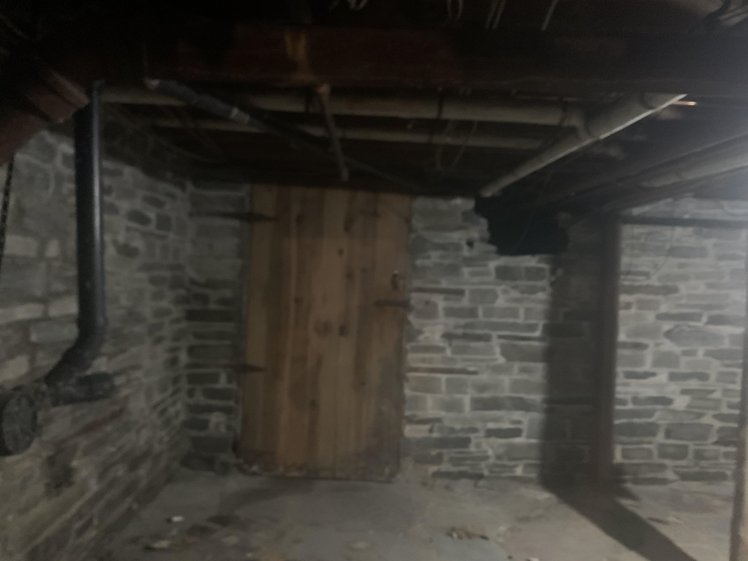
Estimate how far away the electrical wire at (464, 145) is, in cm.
216.6
